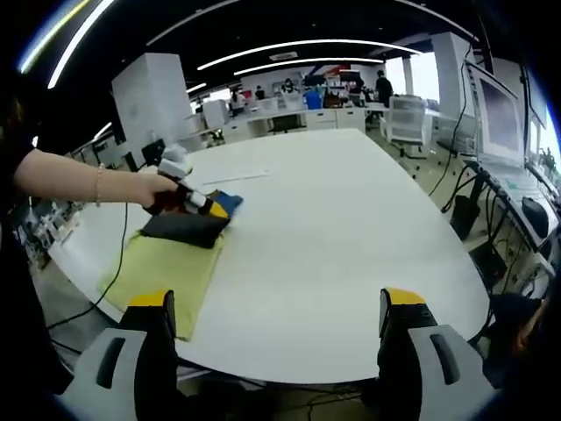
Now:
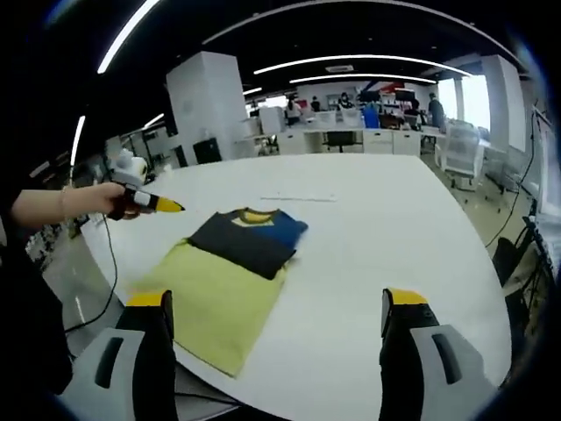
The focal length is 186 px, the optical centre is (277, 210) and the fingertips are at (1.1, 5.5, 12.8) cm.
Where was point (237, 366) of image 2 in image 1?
[189, 330]
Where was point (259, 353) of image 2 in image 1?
[210, 318]
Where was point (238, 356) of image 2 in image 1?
[189, 321]
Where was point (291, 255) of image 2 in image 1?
[227, 224]
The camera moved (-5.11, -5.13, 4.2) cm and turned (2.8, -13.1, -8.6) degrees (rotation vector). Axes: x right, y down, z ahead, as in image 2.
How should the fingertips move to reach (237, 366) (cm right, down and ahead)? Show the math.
Same point in image 1: (189, 330)
Lens distortion: too large to triangulate
Depth ≈ 20.0 cm
Right of the camera ≈ -5.9 cm
Down from the camera ≈ 23.2 cm
From the fingertips = (right, down, depth) − fingertips = (-5.9, 23.2, 20.0) − (1.1, 5.5, 12.8) = (-7.0, 17.7, 7.2) cm
Between the fingers? no
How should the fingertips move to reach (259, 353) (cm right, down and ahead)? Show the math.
Same point in image 1: (210, 318)
Lens distortion: too large to triangulate
Depth ≈ 21.9 cm
Right of the camera ≈ -2.6 cm
Down from the camera ≈ 21.6 cm
From the fingertips = (right, down, depth) − fingertips = (-2.6, 21.6, 21.9) − (1.1, 5.5, 12.8) = (-3.7, 16.1, 9.1) cm
Between the fingers? no
